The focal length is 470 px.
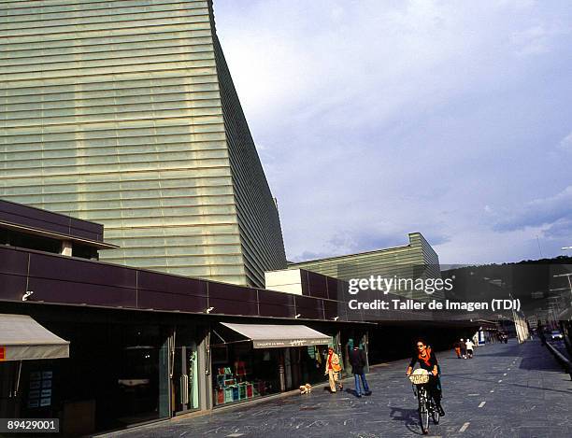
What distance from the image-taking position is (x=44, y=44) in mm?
56531

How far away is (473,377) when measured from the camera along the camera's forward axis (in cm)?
2045

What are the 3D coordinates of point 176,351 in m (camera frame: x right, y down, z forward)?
(-3.61, 4.36, 15.30)

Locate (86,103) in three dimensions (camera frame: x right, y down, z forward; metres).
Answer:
(-22.95, -13.33, 53.53)

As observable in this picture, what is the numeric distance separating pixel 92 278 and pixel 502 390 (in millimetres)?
13085

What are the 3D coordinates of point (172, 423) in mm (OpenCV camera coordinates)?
(-3261, 5878, 13367)

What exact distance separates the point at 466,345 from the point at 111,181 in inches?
1512

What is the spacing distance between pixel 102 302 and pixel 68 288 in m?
1.06

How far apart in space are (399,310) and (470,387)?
22.7 metres

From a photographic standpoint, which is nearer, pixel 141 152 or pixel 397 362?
pixel 397 362

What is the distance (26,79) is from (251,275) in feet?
116

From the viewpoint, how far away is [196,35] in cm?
5559

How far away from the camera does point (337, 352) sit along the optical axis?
2634cm

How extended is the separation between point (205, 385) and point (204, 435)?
546cm

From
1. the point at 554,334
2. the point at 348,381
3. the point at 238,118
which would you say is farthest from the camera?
the point at 554,334

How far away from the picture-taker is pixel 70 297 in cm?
1184

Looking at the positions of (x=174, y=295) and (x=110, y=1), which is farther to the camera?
(x=110, y=1)

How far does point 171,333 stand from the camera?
49.1 feet

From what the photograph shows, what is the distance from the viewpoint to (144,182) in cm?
5006

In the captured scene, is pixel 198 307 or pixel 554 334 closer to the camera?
pixel 198 307

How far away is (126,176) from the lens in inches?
1983

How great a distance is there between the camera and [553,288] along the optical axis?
247 ft

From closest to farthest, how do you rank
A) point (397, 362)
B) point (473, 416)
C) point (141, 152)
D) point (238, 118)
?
point (473, 416), point (397, 362), point (141, 152), point (238, 118)
